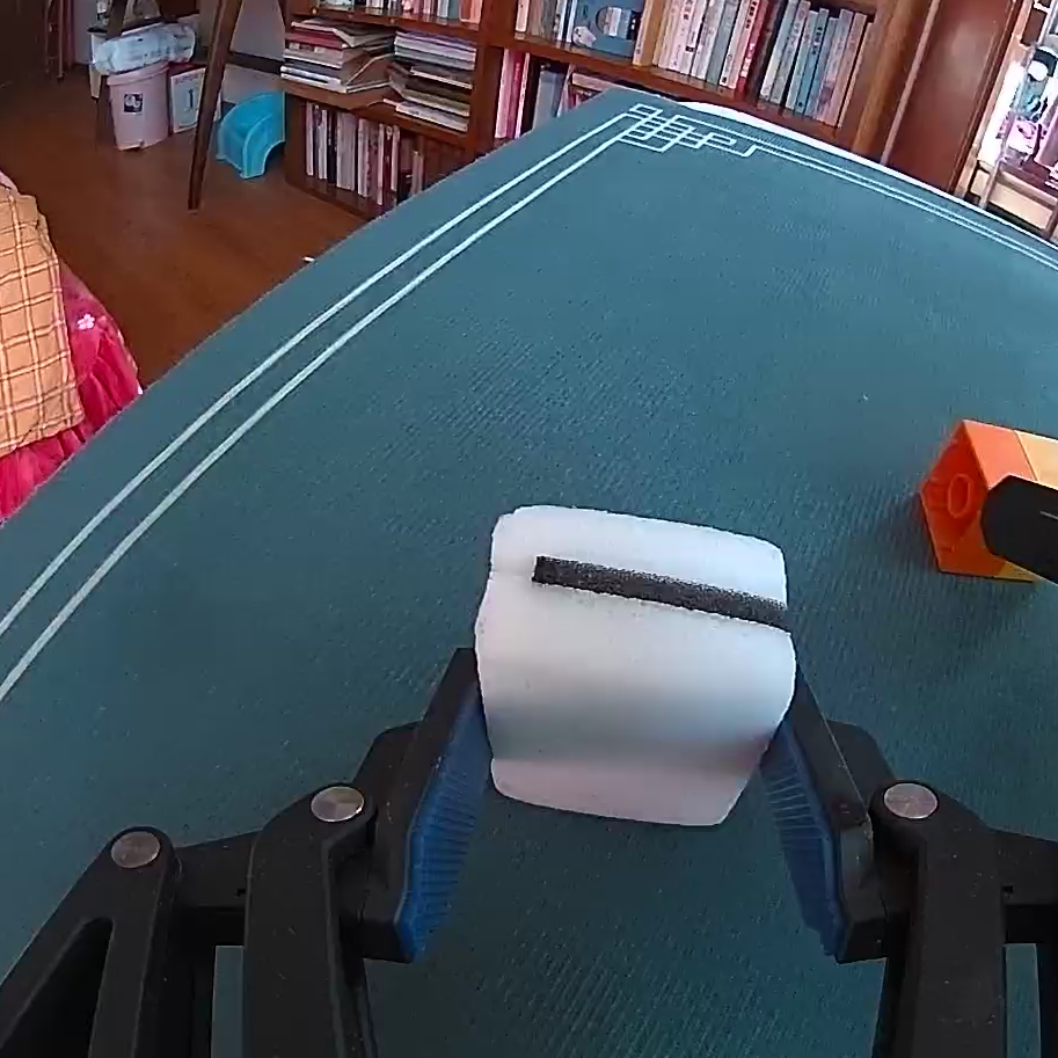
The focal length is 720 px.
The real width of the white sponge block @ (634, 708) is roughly 1.7 in.
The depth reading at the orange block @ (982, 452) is 7.0 in.
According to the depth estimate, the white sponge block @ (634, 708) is 3.8 in from the camera.
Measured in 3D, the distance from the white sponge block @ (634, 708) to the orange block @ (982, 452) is 5.2 in.
